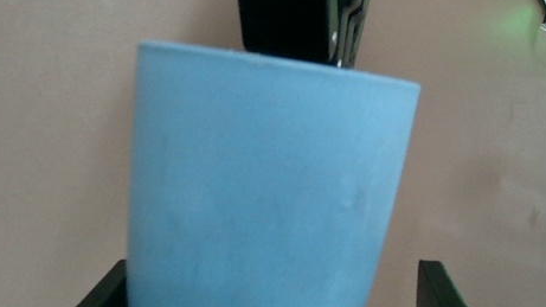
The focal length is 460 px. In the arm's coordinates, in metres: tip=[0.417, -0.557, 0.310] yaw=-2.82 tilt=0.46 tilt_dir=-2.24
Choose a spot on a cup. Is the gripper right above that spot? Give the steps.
Cup: at (268, 159)
Where the gripper would land: (281, 287)
Offset right in the picture ≈ -0.026 m
Offset up in the picture ≈ 0.041 m
Picture right, in the arm's axes = (cos(yaw), sin(yaw)) = (cos(-2.82), sin(-2.82)) = (-0.949, -0.316)
Picture up, in the arm's axes = (-sin(yaw), cos(yaw)) = (0.316, -0.949)
Move = offset right * picture right + offset up * picture up = -0.026 * (-0.949, -0.316) + 0.041 * (0.316, -0.949) = (0.038, -0.031) m
New position = tip + move = (0.417, -0.557) + (0.038, -0.031) = (0.455, -0.588) m
Distance to move = sqrt(0.038^2 + (-0.031)^2) = 0.049 m
Lined up (within 0.02 m)? 0.049 >= 0.02, so no
